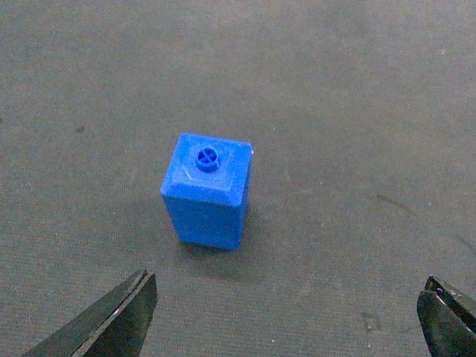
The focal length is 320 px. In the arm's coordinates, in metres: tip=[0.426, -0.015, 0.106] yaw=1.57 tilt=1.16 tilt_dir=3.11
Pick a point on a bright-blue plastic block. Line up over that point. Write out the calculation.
Bright-blue plastic block: at (204, 188)
Going straight down, the gripper lands at: (267, 352)
Offset right in the picture ~ -0.037 m
Offset up in the picture ~ 0.068 m
Picture right, in the arm's axes = (cos(yaw), sin(yaw)) = (cos(1.57), sin(1.57)) = (0.001, 1.000)
Picture up, in the arm's axes = (-sin(yaw), cos(yaw)) = (-1.000, 0.001)
Move = offset right * picture right + offset up * picture up = -0.037 * (0.001, 1.000) + 0.068 * (-1.000, 0.001) = (-0.068, -0.037) m
New position = tip + move = (0.426, -0.015) + (-0.068, -0.037) = (0.358, -0.052) m
Length of the move = sqrt((-0.068)**2 + (-0.037)**2) = 0.077 m
Already lined up (within 0.02 m)? 0.077 >= 0.02, so no
